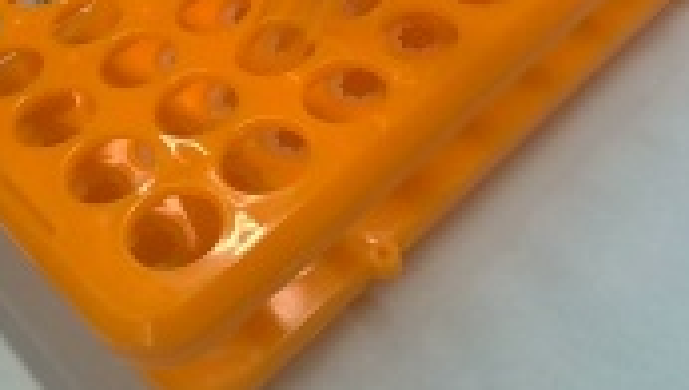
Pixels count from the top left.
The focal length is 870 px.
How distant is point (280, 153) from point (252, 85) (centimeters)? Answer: approx 1.7 cm
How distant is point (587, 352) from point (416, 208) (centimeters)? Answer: approx 4.7 cm
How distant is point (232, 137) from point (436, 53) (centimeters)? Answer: approx 5.0 cm
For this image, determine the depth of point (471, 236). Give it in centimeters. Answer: I'd say 21.3 cm.
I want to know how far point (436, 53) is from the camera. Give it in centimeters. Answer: 19.2 cm, roughly.
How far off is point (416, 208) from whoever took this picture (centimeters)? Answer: 19.2 cm from the camera.
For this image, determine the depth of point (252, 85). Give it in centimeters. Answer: Point (252, 85) sits about 18.4 cm away.
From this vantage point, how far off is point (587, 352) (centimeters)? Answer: I'd say 19.2 cm.
